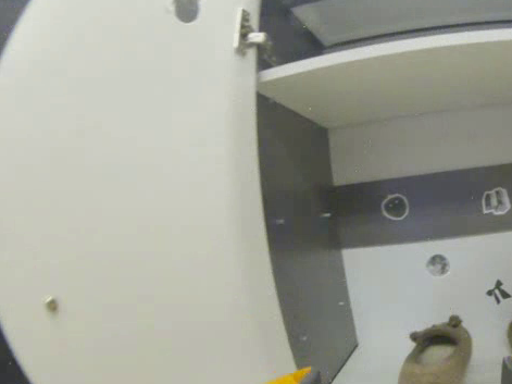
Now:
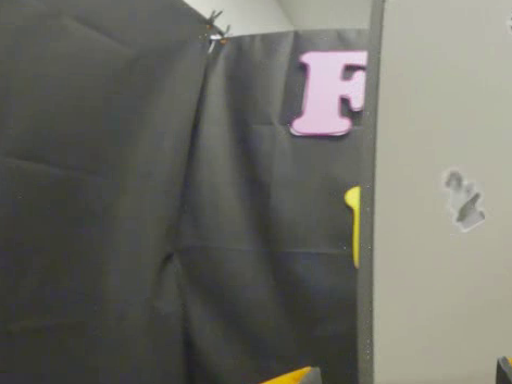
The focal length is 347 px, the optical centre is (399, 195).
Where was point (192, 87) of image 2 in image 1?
hidden
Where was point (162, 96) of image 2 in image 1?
hidden
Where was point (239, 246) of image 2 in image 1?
hidden
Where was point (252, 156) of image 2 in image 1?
hidden
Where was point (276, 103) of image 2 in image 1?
hidden
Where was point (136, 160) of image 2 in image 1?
hidden
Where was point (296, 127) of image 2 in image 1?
hidden
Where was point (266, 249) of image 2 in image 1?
hidden
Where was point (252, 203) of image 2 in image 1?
hidden
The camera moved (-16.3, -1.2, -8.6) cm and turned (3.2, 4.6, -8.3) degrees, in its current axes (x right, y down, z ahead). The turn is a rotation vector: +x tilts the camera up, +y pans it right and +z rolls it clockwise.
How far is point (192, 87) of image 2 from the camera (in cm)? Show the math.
In image 1: hidden, so can't triangulate
Estimated depth ≈ 98.8 cm
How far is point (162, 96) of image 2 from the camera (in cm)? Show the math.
In image 1: hidden, so can't triangulate
Estimated depth ≈ 83.8 cm
